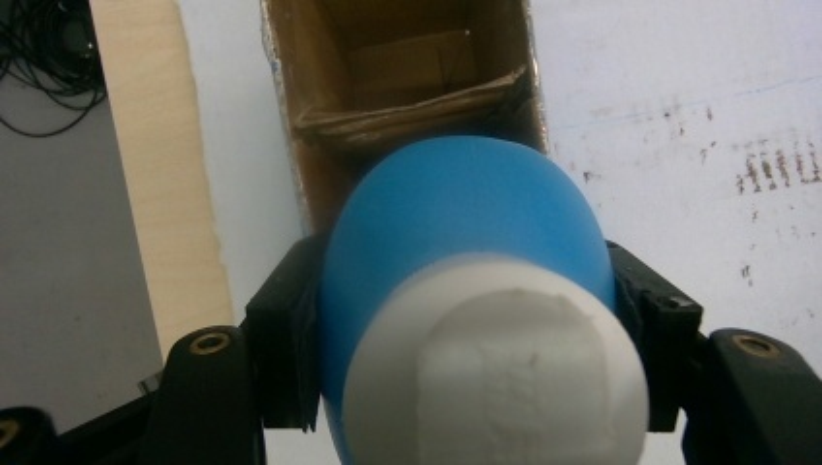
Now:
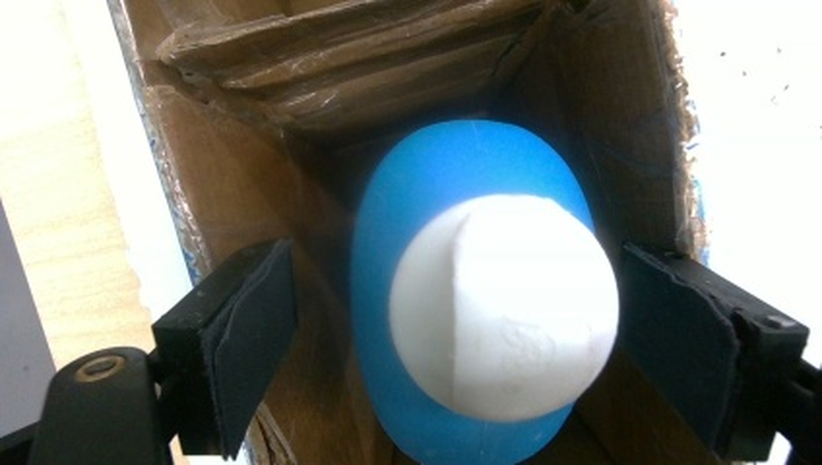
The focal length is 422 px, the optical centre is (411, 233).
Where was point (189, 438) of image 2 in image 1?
on the gripper
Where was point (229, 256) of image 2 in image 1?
[320, 227]
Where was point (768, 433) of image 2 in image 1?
on the gripper
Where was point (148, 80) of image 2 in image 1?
[292, 138]
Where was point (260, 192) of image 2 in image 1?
[332, 193]
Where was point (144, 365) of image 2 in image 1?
on the gripper
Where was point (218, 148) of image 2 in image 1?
[316, 169]
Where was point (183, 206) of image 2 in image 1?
[304, 200]
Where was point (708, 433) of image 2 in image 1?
on the gripper
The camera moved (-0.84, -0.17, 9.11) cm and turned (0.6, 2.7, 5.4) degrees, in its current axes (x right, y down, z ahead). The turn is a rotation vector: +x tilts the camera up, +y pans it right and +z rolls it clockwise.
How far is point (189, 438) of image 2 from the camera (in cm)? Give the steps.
Match in image 1: it moves with the camera, so can't triangulate
Depth ≈ 6.2 cm
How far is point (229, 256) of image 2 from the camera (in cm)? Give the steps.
Match in image 1: (320, 227)
Lens distortion: small
With the camera's turn undone = (320, 227) rotated by (-0.6, -2.7, -5.4) degrees = (299, 241)
Parallax in x = 299 − 229 = 70 px
Pixels from centre = 299 − 411 = -112 px
Depth = (focal length × move right − pixels from centre × move ahead) ÷ parallax = (422 × (-0.84) − (-112) × 9.11) ÷ 70 = (-354.48 − (-1020.32)) ÷ 70 = 665.84 ÷ 70 = 9.5 cm
